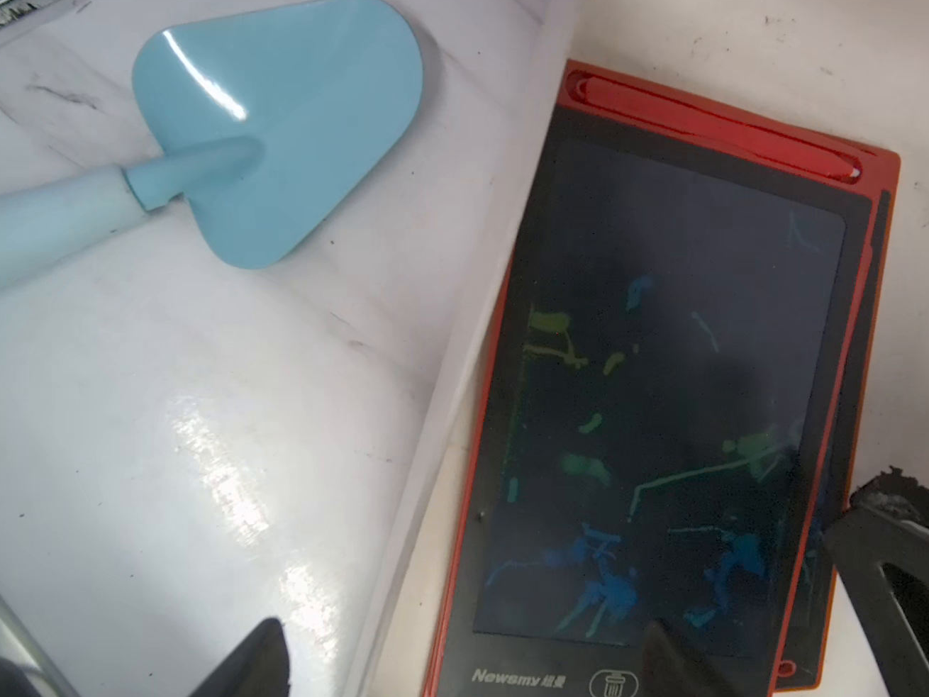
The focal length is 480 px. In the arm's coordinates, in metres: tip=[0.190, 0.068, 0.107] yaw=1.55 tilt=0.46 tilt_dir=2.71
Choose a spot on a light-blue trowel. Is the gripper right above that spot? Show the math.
Light-blue trowel: pixel (275, 125)
Going straight down, the gripper lands at: (429, 505)
Gap right in the picture ≈ -0.051 m
Gap up in the picture ≈ 0.125 m
Picture right, in the arm's axes = (cos(yaw), sin(yaw)) = (cos(1.55), sin(1.55)) = (0.021, 1.000)
Picture up, in the arm's axes = (-sin(yaw), cos(yaw)) = (-1.000, 0.021)
Move = gap right * picture right + gap up * picture up = -0.051 * (0.021, 1.000) + 0.125 * (-1.000, 0.021) = (-0.126, -0.048) m
New position = tip + move = (0.190, 0.068) + (-0.126, -0.048) = (0.064, 0.020) m
Distance to move = sqrt((-0.126)^2 + (-0.048)^2) = 0.135 m
Lined up (within 0.02 m)? 0.135 >= 0.02, so no
